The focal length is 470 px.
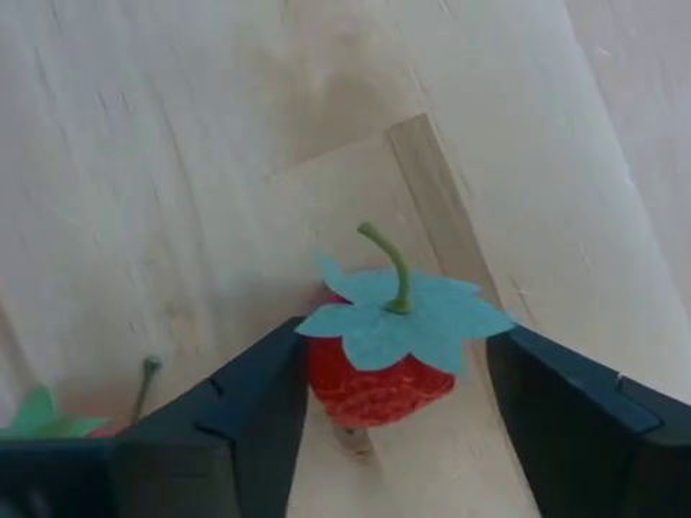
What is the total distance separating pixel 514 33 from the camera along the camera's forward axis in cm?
12.3

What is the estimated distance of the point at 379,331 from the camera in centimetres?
9.9

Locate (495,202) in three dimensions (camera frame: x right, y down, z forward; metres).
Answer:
(0.039, -0.015, 0.120)

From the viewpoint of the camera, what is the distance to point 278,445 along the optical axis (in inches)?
2.98

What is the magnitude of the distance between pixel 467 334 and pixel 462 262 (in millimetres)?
25

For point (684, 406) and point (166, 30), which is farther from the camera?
point (166, 30)

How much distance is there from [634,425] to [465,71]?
96 mm

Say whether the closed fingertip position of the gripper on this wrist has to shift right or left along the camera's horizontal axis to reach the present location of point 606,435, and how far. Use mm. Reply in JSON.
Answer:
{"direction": "right", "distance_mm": 22}

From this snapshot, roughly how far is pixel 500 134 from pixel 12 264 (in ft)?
0.42

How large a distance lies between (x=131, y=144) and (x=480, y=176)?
90mm

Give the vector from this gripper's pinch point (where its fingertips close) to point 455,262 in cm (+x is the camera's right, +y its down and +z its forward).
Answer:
(1.2, -1.8, 1.0)

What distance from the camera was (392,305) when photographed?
10.2 cm

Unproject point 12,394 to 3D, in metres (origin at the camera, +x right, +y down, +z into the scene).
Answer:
(-0.082, 0.033, 0.118)

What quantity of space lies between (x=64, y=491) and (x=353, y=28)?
0.394ft

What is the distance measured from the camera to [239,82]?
123 millimetres

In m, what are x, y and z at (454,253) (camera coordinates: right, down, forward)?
(0.028, -0.001, 0.119)

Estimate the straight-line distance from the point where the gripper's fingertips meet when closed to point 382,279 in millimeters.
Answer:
16

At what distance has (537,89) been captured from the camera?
0.12 m

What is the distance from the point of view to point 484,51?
0.404 ft

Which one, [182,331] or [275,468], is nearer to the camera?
[275,468]

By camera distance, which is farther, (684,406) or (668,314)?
(668,314)

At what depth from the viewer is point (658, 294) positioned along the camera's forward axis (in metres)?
0.12

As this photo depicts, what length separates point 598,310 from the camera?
0.12m

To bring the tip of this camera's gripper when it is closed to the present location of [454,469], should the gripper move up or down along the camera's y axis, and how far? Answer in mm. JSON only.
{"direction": "down", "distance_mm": 35}

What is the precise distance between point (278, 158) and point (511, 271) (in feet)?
0.22
